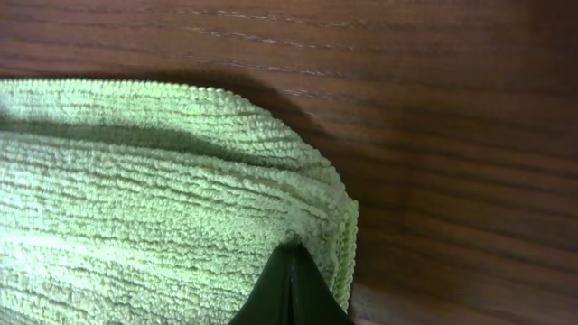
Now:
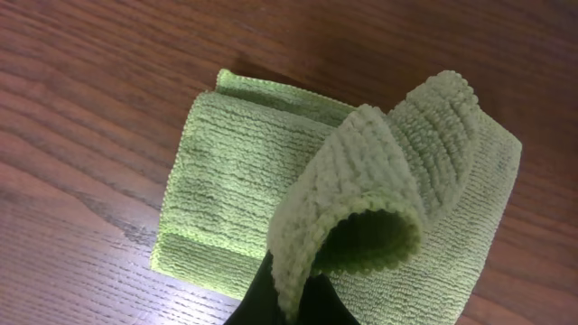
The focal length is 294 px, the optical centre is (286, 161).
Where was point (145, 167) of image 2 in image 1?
out of view
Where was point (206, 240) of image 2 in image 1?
out of view
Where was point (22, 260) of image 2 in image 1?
out of view
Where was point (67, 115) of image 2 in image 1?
out of view
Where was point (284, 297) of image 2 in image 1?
on the gripper
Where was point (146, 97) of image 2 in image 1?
out of view
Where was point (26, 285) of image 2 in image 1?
out of view
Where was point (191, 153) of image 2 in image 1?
out of view
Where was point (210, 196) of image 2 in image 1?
out of view
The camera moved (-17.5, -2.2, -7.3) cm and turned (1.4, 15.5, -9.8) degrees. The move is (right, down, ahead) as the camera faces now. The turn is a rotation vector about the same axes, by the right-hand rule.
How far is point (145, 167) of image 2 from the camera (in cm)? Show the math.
In image 1: out of view, so can't triangulate
Depth ≈ 16.6 cm
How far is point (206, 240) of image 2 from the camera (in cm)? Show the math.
In image 1: out of view, so can't triangulate
Depth ≈ 14.3 cm
